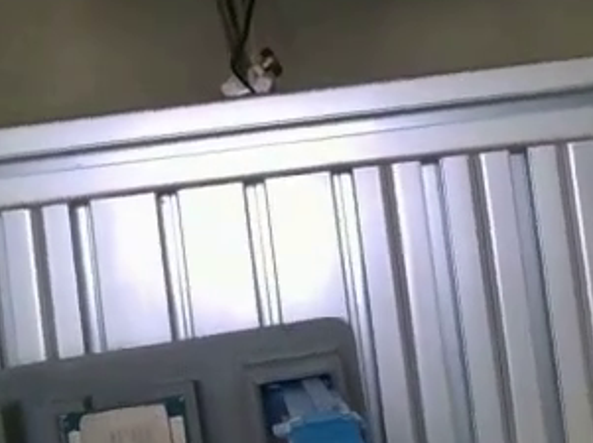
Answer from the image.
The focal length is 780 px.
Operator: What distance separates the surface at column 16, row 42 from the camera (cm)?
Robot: 120.1 centimetres
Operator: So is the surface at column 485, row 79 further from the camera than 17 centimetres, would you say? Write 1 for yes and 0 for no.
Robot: 1
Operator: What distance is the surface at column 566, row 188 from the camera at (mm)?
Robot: 353 millimetres
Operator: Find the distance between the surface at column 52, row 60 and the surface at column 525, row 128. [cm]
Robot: 99.3 centimetres
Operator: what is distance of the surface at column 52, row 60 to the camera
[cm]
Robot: 119.9 centimetres
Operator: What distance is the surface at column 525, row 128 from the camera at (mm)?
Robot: 354 millimetres
